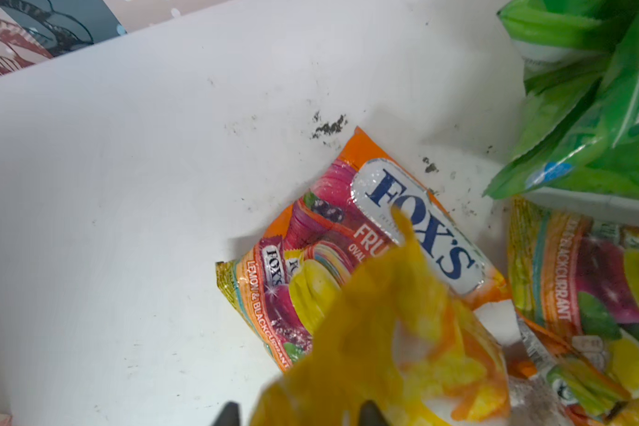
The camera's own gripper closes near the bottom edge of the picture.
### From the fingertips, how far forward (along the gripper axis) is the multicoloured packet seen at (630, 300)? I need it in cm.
4.8

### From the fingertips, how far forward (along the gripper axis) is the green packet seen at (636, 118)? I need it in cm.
6.6

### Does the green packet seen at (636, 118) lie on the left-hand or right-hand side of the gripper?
right

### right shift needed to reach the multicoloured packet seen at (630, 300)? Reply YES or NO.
YES.

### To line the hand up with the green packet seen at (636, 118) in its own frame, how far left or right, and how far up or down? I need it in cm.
13.3 right; 7.2 up

